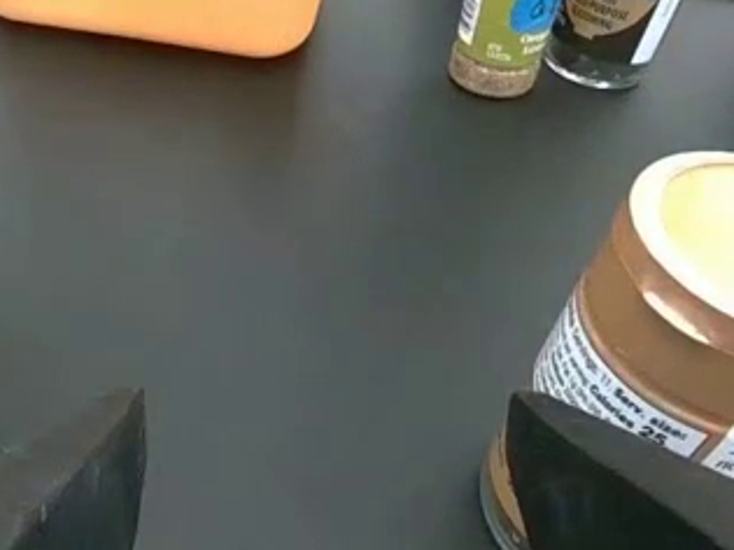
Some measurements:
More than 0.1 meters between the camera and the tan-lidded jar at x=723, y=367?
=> Yes
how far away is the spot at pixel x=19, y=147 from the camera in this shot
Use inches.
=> It's 12.2 inches away.
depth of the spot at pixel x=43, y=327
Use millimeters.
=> The depth is 245 millimeters.
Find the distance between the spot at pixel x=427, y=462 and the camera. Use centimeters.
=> The spot at pixel x=427, y=462 sits about 23.7 centimeters away.
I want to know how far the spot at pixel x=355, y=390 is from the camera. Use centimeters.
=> I'd estimate 25.2 centimeters.
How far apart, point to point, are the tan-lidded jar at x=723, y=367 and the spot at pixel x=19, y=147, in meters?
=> Close to 0.279 meters.
